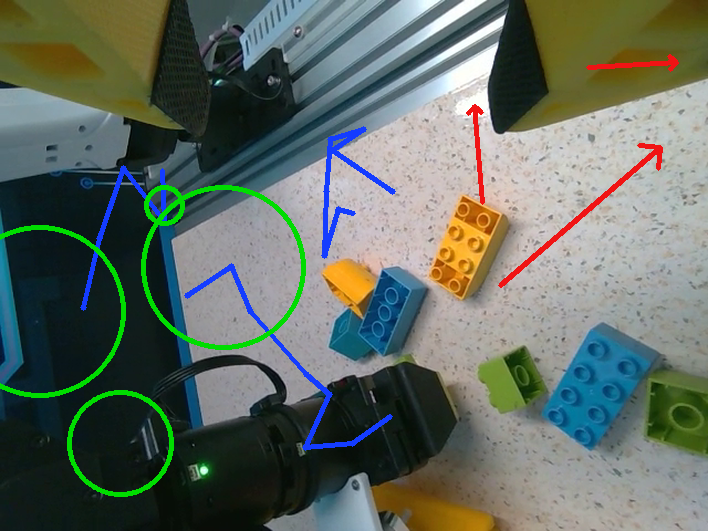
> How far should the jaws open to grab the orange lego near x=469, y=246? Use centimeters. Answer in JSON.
{"estimate_cm": 3.5}
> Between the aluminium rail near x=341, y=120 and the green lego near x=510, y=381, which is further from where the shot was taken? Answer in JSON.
{"estimate": "aluminium rail"}
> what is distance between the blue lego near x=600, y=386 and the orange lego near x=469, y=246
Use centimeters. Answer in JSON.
{"estimate_cm": 10.7}
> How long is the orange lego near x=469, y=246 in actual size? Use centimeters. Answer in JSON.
{"estimate_cm": 6.0}
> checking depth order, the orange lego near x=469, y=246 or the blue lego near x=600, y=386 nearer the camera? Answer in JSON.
{"estimate": "blue lego"}
